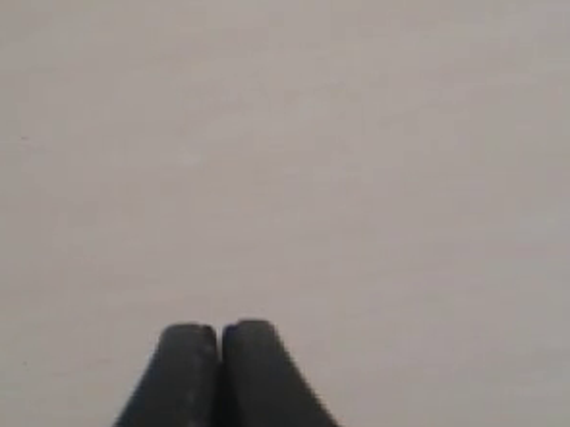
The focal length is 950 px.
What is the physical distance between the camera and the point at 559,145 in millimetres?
413

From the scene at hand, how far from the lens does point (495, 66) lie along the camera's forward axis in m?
0.436

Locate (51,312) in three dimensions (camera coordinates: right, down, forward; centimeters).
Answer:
(-9.8, 4.2, 40.0)

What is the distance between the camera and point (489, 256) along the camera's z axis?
391mm

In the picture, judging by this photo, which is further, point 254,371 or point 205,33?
point 205,33

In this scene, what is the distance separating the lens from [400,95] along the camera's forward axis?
1.422 ft

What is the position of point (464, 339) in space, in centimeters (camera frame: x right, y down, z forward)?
(6.8, 4.7, 37.6)

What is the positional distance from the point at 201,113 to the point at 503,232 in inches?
5.70

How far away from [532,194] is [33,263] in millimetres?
213

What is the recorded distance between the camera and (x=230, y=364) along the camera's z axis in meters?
0.105

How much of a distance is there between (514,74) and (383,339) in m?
0.139

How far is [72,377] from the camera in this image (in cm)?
38.5

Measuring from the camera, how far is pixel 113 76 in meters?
0.459

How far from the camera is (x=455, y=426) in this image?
0.361 meters

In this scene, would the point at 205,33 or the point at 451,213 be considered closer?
the point at 451,213

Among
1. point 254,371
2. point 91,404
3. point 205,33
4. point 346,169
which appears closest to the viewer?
point 254,371

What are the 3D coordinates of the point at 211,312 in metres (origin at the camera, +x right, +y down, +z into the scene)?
(-0.030, 0.040, 0.392)

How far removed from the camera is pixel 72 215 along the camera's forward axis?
1.386 feet

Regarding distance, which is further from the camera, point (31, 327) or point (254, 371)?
point (31, 327)

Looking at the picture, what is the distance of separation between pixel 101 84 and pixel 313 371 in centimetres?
17.9

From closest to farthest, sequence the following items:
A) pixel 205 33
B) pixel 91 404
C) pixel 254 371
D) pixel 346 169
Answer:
pixel 254 371
pixel 91 404
pixel 346 169
pixel 205 33

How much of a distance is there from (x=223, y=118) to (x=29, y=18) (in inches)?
5.09

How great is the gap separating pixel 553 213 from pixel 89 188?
0.652 feet
